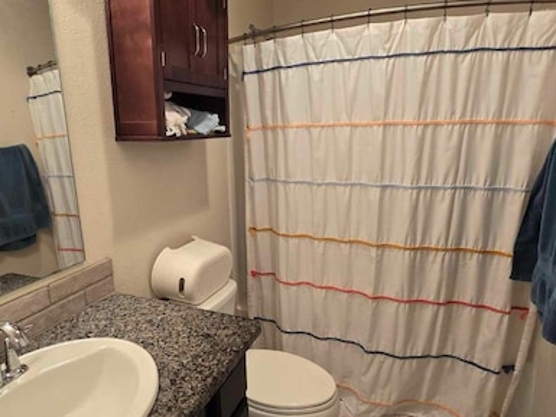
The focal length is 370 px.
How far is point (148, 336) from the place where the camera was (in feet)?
3.18

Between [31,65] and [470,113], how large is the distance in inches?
60.9

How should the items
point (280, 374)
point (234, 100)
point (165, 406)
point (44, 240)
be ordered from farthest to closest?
point (234, 100)
point (280, 374)
point (44, 240)
point (165, 406)

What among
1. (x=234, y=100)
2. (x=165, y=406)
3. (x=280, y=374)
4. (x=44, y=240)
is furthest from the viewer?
(x=234, y=100)

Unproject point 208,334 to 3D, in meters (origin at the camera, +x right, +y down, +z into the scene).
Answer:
(-0.19, 0.34, 0.99)

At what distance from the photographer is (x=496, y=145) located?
1542 mm

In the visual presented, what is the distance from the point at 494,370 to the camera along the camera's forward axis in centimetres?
170

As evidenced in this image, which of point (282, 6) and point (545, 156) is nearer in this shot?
point (545, 156)

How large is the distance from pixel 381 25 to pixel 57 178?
4.50 feet

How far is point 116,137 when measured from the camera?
48.4 inches

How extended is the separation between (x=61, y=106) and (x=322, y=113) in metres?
1.09

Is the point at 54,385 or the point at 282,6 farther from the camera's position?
the point at 282,6

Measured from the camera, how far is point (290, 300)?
2.00 meters

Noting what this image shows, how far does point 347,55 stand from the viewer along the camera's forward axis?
5.46 ft

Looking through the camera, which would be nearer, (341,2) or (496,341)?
(496,341)

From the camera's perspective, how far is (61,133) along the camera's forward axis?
1063mm

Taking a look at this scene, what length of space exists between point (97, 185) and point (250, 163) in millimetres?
909

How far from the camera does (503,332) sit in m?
1.66

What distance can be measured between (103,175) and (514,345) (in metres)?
1.87

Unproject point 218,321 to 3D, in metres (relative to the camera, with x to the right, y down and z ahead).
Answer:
(-0.18, 0.33, 1.06)

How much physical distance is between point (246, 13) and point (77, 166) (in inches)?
54.6

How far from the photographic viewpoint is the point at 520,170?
1518 mm

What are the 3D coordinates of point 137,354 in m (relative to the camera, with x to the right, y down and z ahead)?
(-0.34, 0.35, 0.87)
